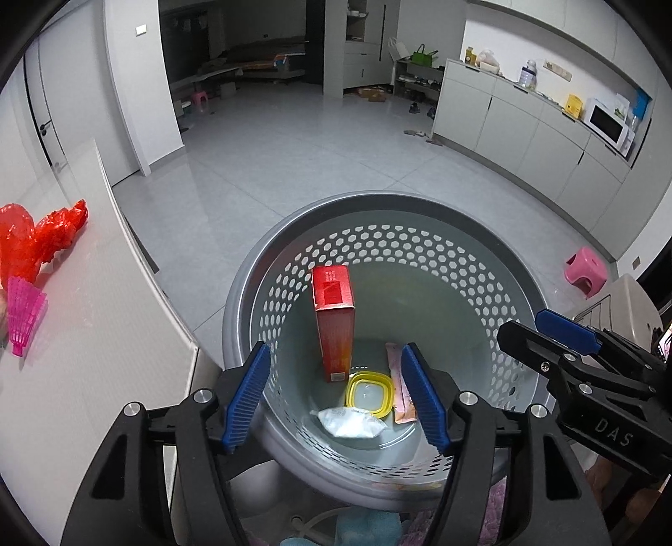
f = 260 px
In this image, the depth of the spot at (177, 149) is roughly 5.7 feet.
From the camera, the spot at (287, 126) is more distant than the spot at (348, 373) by 5.5 feet.
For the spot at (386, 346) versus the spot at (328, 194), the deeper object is the spot at (328, 194).
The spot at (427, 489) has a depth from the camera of 0.3 feet.
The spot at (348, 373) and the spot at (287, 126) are 7.7 feet apart.
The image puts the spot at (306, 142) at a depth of 5.9 feet.
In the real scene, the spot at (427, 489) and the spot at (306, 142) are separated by 6.9 feet, point to point.
